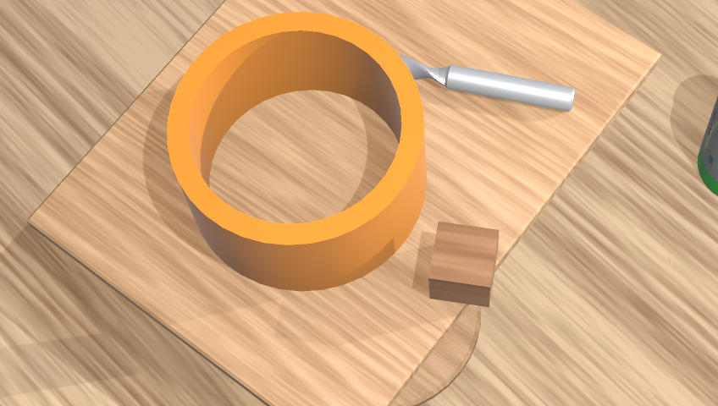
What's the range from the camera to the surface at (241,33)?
The camera is 564 millimeters from the surface at (241,33).
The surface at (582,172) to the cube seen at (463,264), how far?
approx 285 millimeters
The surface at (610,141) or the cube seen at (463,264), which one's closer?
The cube seen at (463,264) is in front.
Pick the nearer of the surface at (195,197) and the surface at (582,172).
Looks like the surface at (195,197).
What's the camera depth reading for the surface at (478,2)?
I'd estimate 617 millimeters.
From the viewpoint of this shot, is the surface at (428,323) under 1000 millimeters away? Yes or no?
yes
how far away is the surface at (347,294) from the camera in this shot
Depth: 573 millimeters.
